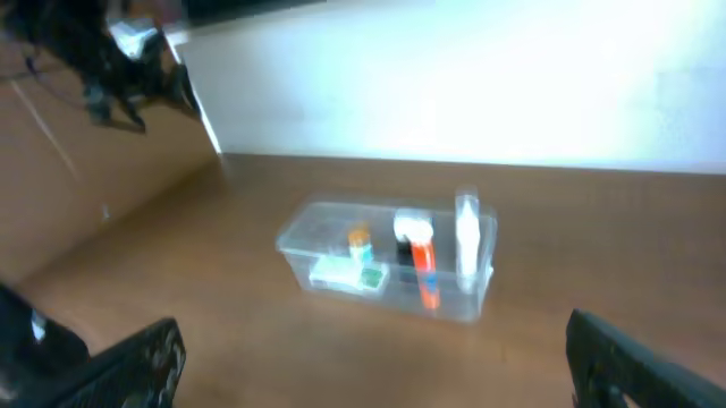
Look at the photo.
The straight-line distance between the gripper tips and the white bottle is 425 mm.
